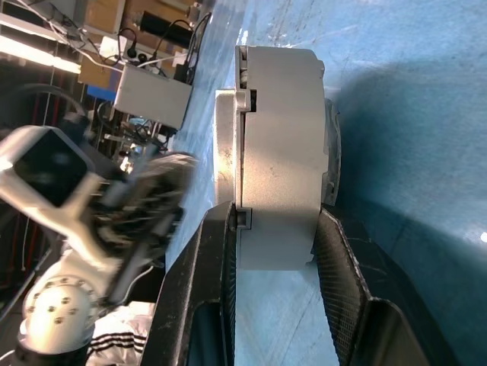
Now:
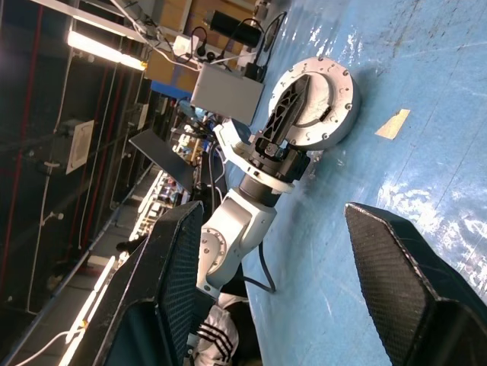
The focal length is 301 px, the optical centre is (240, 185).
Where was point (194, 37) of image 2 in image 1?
[121, 38]
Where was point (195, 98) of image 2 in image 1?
[119, 102]
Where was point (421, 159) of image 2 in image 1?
hidden
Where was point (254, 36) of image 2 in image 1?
[185, 37]
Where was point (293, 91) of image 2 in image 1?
moved
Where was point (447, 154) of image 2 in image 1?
hidden
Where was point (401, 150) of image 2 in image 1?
hidden
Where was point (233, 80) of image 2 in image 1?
[159, 82]
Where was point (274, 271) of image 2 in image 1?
hidden
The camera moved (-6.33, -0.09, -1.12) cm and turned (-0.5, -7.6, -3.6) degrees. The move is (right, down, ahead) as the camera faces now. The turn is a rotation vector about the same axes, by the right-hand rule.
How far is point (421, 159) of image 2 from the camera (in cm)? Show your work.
Same point in image 1: hidden, so can't triangulate
Depth ≈ 18.9 cm
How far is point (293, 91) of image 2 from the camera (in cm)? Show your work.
Same point in image 1: it moved, so can't triangulate
Depth ≈ 27.9 cm
